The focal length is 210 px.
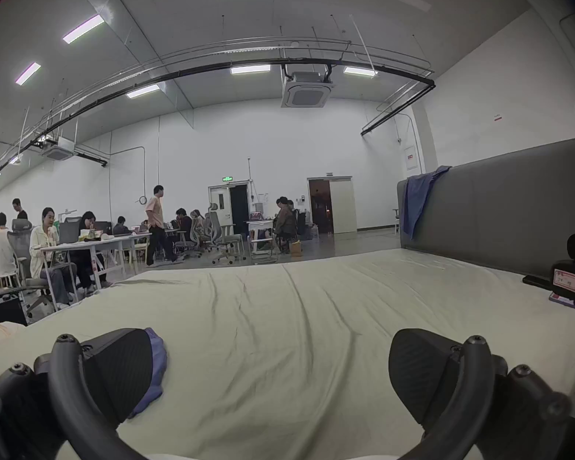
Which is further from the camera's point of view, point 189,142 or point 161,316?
point 189,142

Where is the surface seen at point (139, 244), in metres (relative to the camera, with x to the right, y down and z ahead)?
(-3.695, 0.370, 4.412)

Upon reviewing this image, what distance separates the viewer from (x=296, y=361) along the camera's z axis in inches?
15.88

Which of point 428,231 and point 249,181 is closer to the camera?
point 428,231

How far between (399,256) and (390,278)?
1.515ft

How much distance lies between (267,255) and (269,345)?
393.3 cm

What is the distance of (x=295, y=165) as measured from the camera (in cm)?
719.2

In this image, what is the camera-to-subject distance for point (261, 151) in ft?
23.09

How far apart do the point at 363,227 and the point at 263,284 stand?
7.28 meters

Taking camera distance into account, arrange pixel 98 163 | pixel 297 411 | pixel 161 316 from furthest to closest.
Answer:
pixel 98 163
pixel 161 316
pixel 297 411

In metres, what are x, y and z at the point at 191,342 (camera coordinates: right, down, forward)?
(-0.252, 0.306, 0.472)

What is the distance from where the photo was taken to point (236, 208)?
7.08 metres

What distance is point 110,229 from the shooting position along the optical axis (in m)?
6.38

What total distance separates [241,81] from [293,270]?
6.88 meters

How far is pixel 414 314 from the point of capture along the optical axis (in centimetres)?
52.0

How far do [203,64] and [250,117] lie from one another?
115.24 inches

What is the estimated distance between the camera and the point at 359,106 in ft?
23.80

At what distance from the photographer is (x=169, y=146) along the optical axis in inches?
260.69

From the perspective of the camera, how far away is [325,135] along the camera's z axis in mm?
7227

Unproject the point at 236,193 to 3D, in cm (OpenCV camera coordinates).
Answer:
(-175.5, -125.8, 705.6)

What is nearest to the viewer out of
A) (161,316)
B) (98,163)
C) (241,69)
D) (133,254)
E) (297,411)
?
(297,411)

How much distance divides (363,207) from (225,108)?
6363 mm

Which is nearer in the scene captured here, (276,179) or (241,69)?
(241,69)
